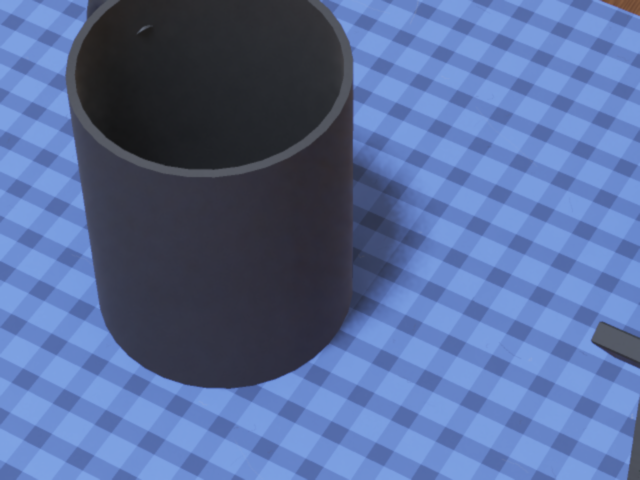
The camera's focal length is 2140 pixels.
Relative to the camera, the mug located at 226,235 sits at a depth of 67.2 cm.
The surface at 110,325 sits 74.7 cm from the camera.
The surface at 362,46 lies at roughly 83.9 cm from the camera.
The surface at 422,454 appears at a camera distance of 72.1 cm.
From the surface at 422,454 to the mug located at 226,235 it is 10.9 cm.
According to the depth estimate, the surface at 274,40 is 72.3 cm from the camera.
